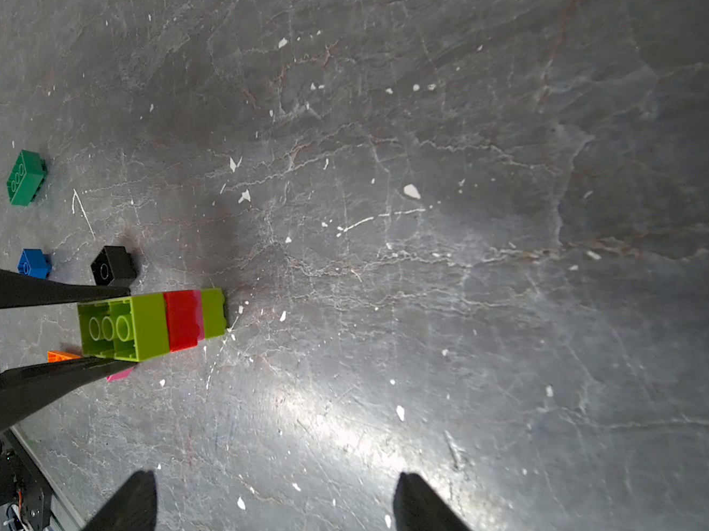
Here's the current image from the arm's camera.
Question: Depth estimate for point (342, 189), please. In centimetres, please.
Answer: About 20.8cm.

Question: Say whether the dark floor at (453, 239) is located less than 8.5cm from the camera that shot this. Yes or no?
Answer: No.

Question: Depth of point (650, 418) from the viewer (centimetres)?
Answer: About 15.6cm.

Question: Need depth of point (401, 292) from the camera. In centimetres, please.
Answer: About 19.4cm.

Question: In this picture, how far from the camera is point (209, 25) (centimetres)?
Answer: About 25.4cm.

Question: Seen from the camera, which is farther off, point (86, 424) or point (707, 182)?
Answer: Point (86, 424).

